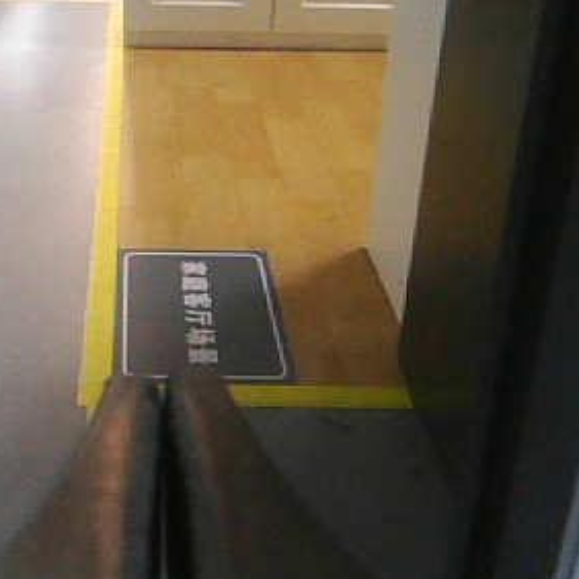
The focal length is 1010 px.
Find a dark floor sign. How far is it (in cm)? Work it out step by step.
Pixel: (204, 315)
Edges: (120, 314), (283, 318)
Span in pixels = sqrt((283 - 120)**2 + (318 - 314)**2) = 163 px
Physical span ~ 29.5 cm
Distance = focal length * physical span / span in pixels = 1010 * 29.5 / 163 = 182.8 cm
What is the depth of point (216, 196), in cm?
231.0
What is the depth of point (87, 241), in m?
2.10
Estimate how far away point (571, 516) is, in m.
0.57
